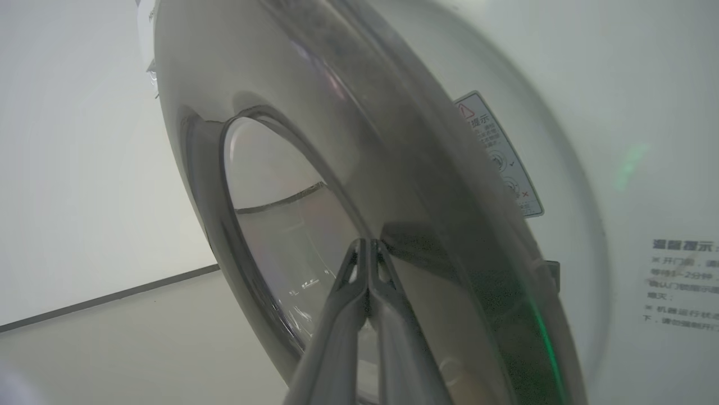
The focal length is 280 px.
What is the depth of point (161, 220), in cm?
125.0
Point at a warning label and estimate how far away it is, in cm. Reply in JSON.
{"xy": [499, 152], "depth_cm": 16.6}
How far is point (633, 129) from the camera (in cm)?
11.0
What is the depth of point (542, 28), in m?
0.116
